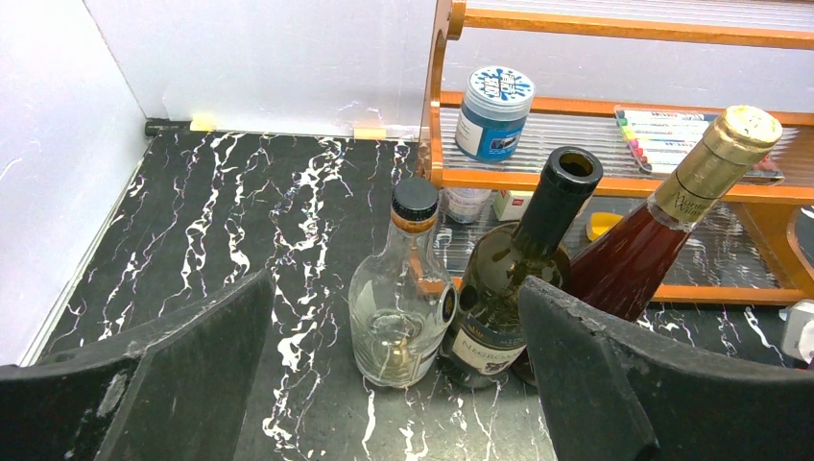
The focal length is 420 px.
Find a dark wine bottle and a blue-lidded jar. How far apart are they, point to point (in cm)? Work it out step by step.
Dark wine bottle: at (620, 268), depth ≈ 28.7 cm
Blue-lidded jar: at (498, 95), depth ≈ 37.0 cm
Gap in the image plane ≈ 16.1 cm
Depth gap = 37.0 − 28.7 = 8.3 cm
Distance = √(gap in the image plane² + depth gap²) = √(16.1² + 8.3²) = 18.1 cm
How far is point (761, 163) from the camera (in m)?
0.421
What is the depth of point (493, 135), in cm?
39.2
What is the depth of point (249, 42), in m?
0.566
